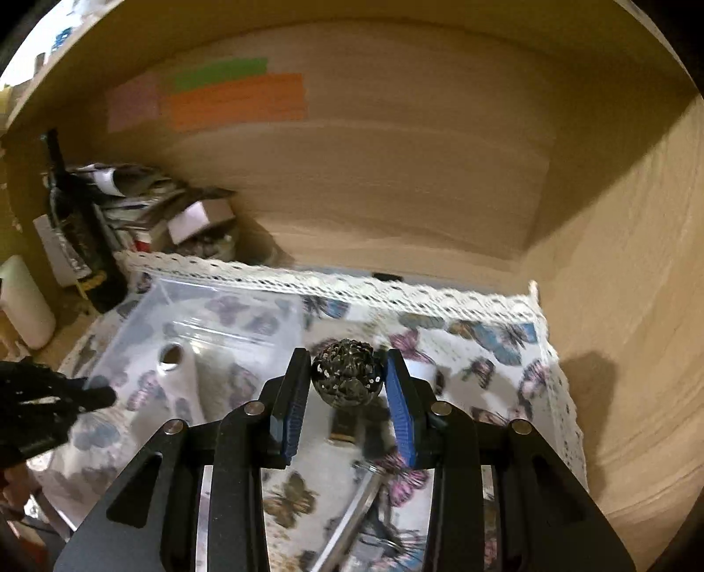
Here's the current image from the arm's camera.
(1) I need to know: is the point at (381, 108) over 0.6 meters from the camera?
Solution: no
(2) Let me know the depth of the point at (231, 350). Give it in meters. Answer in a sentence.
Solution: That's 0.268 meters.
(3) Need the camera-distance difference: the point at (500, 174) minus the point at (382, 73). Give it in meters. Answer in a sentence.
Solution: The point at (500, 174) sits 0.049 meters further back.
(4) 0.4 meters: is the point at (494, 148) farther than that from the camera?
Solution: no
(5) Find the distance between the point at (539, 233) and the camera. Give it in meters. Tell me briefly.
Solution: Approximately 0.288 meters.
